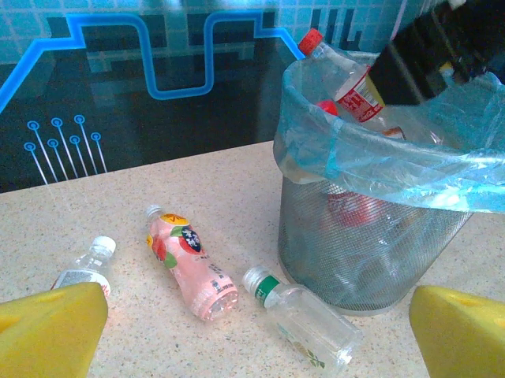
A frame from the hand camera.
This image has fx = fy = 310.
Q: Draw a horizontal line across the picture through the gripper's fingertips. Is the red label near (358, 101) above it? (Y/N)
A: Y
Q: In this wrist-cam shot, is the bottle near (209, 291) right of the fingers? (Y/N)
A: N
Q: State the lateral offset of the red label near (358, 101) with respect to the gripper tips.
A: Right: 12 cm
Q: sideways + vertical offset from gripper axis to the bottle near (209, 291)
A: Left: 6 cm, down: 21 cm
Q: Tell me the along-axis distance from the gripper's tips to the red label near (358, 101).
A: 30 cm
